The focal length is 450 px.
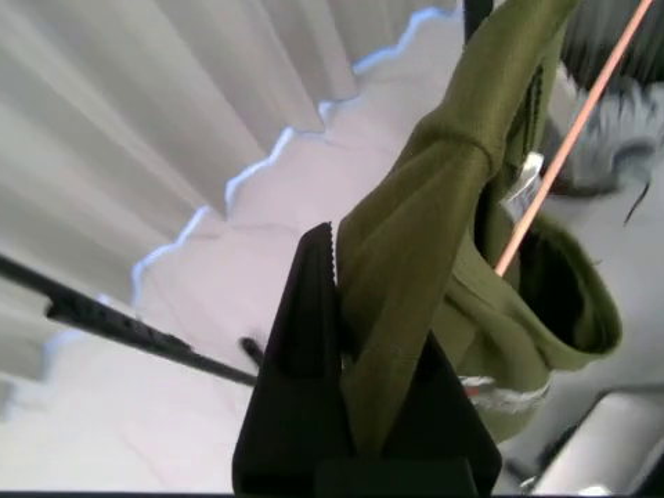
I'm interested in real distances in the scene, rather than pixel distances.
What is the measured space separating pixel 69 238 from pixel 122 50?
0.53 metres

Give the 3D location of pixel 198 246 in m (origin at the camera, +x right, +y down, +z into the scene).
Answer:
(-0.422, -0.007, 1.394)

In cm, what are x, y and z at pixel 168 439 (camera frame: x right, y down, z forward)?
(-43.5, 50.6, 115.8)

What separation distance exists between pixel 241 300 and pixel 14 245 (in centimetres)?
59.2

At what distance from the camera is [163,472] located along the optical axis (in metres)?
1.12

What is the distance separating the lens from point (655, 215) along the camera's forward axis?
1.08 m

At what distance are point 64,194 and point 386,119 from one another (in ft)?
3.08

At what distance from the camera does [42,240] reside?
1107mm

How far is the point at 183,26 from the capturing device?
1012 mm

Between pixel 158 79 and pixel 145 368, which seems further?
pixel 145 368

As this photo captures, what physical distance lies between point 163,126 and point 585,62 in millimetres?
1079

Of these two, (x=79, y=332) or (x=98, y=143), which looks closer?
(x=98, y=143)

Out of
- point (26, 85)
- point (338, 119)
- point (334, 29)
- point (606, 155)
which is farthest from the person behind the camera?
point (338, 119)

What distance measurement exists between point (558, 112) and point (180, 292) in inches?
42.28

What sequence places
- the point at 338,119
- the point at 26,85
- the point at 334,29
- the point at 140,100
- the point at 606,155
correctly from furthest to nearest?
the point at 338,119 → the point at 334,29 → the point at 140,100 → the point at 26,85 → the point at 606,155

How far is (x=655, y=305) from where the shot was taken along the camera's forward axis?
100.3 cm

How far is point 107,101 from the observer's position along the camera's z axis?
0.99 metres

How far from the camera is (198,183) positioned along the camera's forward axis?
130.0cm

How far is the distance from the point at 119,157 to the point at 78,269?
13.59 inches

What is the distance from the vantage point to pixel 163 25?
0.98 m

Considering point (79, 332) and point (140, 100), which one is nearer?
point (140, 100)

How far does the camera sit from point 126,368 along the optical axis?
1281 mm

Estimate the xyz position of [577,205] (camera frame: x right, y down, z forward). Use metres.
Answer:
(0.598, -0.106, 1.137)
